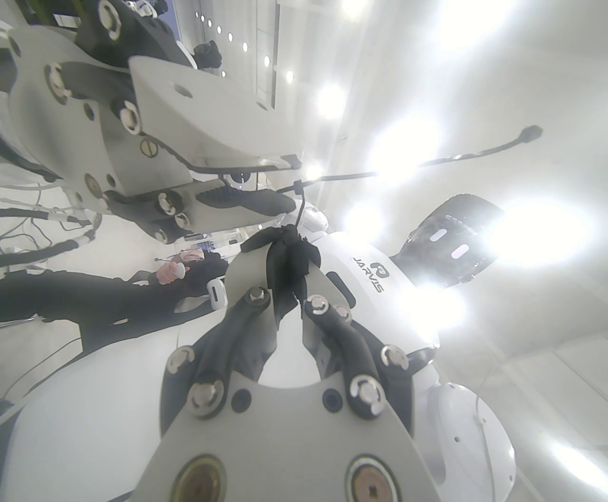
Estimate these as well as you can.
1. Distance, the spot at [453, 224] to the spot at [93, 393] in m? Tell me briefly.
My estimate is 0.662 meters.
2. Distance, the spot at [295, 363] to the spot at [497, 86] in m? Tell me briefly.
My estimate is 4.185 meters.
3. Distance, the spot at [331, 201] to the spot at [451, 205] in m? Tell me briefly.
My estimate is 4.634 meters.
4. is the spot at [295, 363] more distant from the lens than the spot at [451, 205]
no
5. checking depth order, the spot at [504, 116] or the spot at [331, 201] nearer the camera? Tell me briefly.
The spot at [504, 116] is closer.
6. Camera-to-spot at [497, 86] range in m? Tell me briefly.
It's about 2.699 meters away.
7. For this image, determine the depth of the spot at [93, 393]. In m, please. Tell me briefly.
Around 0.270 meters.
